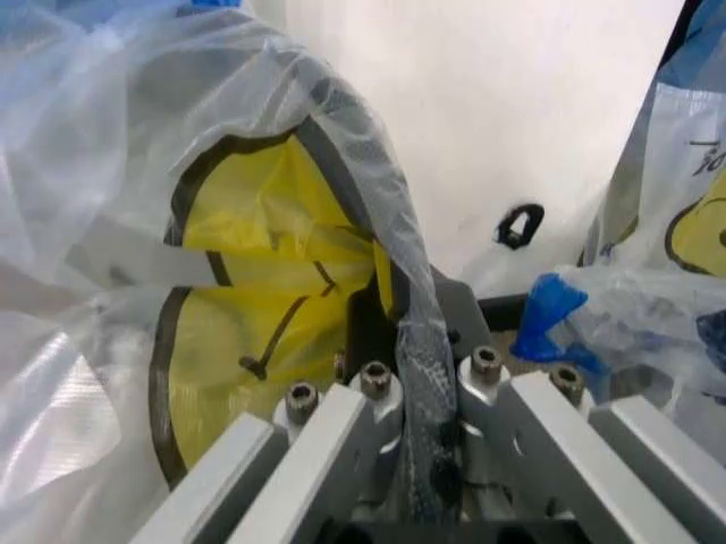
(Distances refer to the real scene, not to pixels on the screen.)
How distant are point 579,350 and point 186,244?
0.409m

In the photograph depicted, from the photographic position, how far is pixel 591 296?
369 mm

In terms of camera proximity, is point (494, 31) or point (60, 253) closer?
point (60, 253)

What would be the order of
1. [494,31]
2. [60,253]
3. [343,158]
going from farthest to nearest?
[494,31] → [60,253] → [343,158]

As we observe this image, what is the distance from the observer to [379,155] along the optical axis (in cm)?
10.9

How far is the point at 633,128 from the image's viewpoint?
0.396 metres

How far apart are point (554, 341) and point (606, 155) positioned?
0.170m

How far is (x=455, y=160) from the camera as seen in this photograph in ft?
1.270

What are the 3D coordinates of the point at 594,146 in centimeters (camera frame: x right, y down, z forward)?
(25.7, -10.6, 40.1)

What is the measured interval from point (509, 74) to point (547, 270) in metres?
0.219

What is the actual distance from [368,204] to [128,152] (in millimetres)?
99

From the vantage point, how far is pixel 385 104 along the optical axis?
1.143 ft

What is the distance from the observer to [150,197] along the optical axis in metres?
0.144

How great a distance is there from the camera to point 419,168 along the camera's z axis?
0.387 m

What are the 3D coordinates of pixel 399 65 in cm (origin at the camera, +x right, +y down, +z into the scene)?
(3.6, -14.2, 33.1)

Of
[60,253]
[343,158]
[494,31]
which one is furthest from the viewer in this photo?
[494,31]

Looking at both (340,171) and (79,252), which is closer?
(340,171)

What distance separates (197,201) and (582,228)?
46.4 cm

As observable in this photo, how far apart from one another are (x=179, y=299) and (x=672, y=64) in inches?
20.05

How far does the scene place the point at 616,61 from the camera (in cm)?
35.6

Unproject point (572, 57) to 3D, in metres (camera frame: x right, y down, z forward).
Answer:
(0.202, -0.156, 0.348)

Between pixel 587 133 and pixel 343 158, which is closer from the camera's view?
pixel 343 158

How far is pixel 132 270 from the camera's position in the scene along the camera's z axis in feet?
0.509
